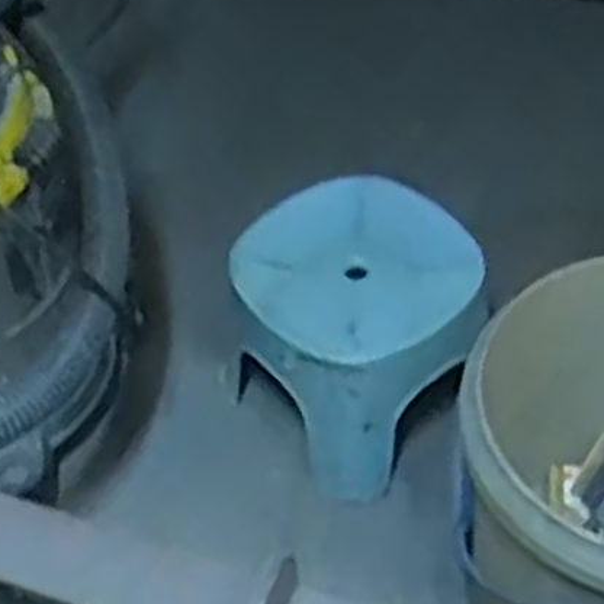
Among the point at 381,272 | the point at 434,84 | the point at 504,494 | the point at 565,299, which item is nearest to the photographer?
the point at 504,494

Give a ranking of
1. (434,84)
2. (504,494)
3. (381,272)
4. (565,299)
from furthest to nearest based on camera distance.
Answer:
(434,84) > (381,272) > (565,299) > (504,494)

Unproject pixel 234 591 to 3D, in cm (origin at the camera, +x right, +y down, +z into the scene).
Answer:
(-4.2, 18.0, 71.1)

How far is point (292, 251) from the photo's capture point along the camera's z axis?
3.413ft

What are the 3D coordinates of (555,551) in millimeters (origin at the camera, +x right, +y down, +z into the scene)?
(169, 166, 755)

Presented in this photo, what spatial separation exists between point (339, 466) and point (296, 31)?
785mm

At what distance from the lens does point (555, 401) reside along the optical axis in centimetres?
99.4

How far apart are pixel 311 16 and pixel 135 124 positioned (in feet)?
1.14

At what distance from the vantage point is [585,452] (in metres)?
1.02

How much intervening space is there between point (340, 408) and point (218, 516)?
17.1cm

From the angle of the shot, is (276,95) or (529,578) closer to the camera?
(529,578)

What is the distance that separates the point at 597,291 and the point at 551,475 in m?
0.23

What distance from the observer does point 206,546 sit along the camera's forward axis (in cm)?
106.9

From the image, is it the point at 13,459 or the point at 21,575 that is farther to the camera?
the point at 13,459

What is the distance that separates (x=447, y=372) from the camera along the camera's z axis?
105.4 cm

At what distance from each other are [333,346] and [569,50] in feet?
2.23

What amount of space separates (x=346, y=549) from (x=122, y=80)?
2.144ft

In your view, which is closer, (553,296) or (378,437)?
(553,296)

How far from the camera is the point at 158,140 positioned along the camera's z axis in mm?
1420

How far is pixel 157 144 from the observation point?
1.42 m

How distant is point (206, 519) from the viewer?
3.544 feet

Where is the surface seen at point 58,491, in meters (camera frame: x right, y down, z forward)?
(-0.229, 0.179, 1.088)

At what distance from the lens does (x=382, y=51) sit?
1.57 m
